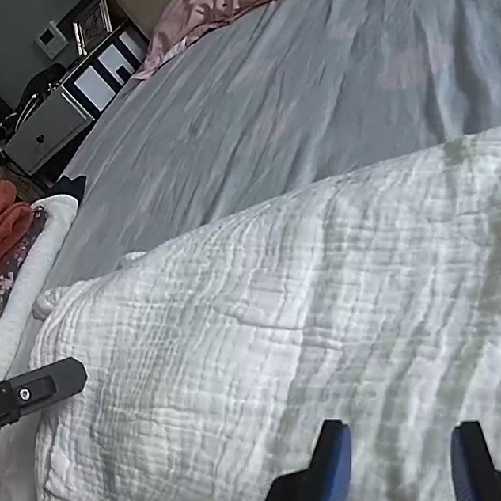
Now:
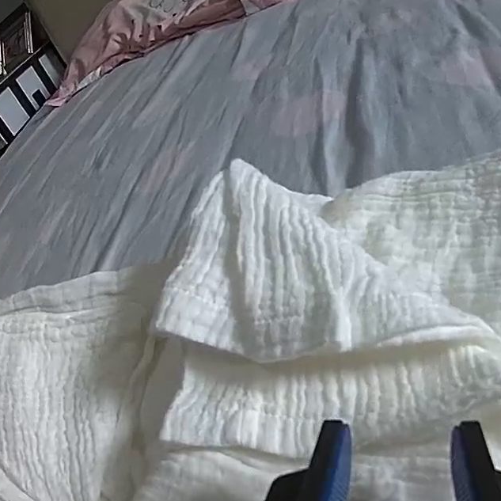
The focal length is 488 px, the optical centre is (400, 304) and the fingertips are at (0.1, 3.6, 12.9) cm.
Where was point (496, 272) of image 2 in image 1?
out of view
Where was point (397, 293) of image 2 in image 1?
out of view
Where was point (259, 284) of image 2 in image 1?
[372, 238]
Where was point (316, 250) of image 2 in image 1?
[442, 198]
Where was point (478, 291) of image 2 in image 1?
out of view
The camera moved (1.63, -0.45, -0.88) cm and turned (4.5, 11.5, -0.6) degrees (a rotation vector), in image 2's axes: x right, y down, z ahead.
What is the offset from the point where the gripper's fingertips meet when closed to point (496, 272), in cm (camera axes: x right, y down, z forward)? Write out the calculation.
In image 1: out of view, so can't triangulate
Depth by eye ≈ 20.1 cm
Right of the camera = (x - centre x) * depth / focal length = (496 - 400) * 20.1 / 488 = 4.0 cm
Down from the camera = (y - centre y) * depth / focal length = (272 - 304) * 20.1 / 488 = -1.3 cm
Offset = (right, down, depth) - fingertips = (4.0, -1.3, 20.1) - (0.1, 3.6, 12.9) = (3.9, -4.9, 7.2) cm
Would the fingertips close on that exact spot? no
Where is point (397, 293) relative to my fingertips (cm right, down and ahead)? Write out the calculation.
In image 1: out of view, so can't triangulate
Depth by eye ≈ 16.8 cm
Right of the camera = (x - centre x) * depth / focal length = (397 - 400) * 16.8 / 488 = -0.1 cm
Down from the camera = (y - centre y) * depth / focal length = (293 - 304) * 16.8 / 488 = -0.4 cm
Offset = (right, down, depth) - fingertips = (-0.1, -0.4, 16.8) - (0.1, 3.6, 12.9) = (-0.2, -4.0, 3.9) cm
Would the fingertips close on that exact spot? no
